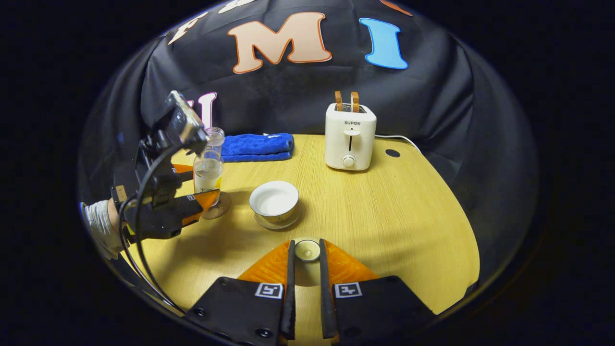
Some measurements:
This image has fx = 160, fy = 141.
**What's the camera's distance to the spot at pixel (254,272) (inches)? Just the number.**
3.3

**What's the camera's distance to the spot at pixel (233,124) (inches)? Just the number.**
25.3

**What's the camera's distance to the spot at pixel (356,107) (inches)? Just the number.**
14.6

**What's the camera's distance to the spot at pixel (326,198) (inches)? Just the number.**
13.1

